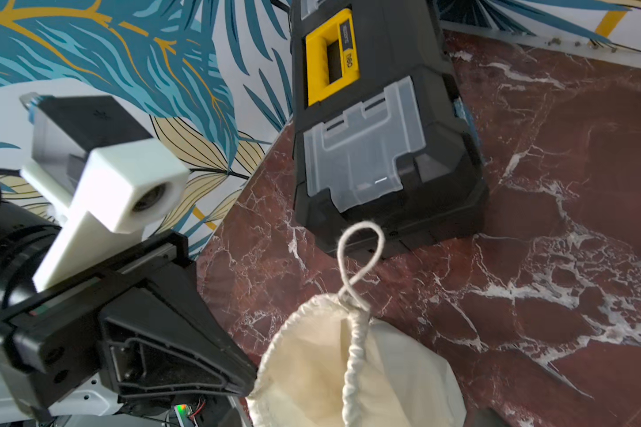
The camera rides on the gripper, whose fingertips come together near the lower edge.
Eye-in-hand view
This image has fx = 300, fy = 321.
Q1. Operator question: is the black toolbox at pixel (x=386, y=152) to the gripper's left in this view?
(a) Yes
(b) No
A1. (b)

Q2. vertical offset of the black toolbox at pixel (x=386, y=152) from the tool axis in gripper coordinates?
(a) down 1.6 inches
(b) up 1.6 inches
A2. (b)

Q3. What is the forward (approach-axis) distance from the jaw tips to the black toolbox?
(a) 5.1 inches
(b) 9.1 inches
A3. (b)

